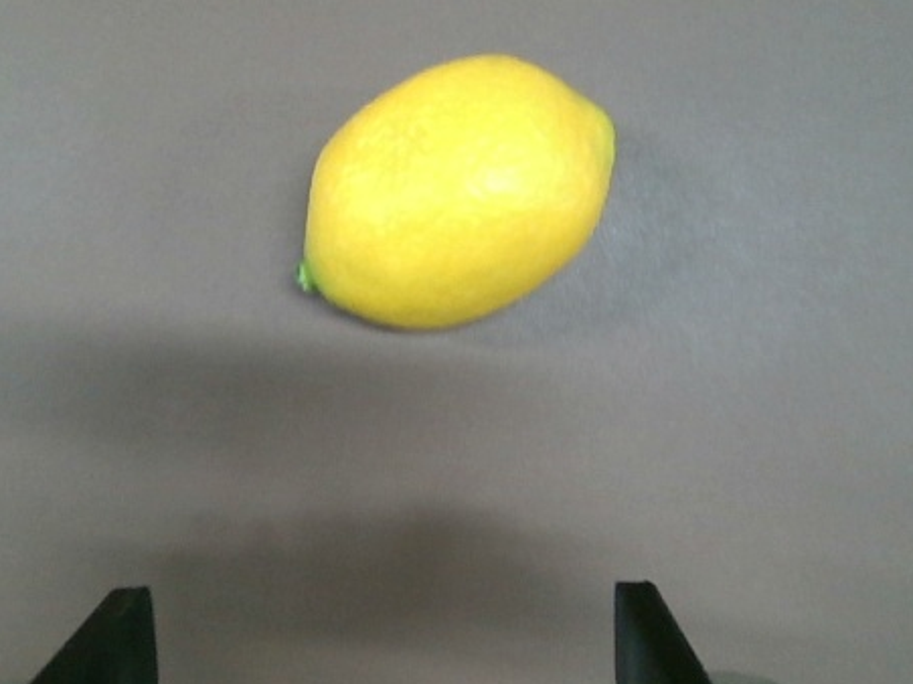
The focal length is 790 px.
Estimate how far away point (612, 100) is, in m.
0.23
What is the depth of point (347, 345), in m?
0.23
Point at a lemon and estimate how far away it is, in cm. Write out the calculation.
Pixel: (462, 187)
Endpoints: (317, 164), (599, 221)
Size in the image = √((599 - 317)² + (221 - 164)²) = 288 px
True size ≈ 7.0 cm
Depth = focal length × true size / size in the image = 790 × 7.0 / 288 = 19.2 cm
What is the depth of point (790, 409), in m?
0.22
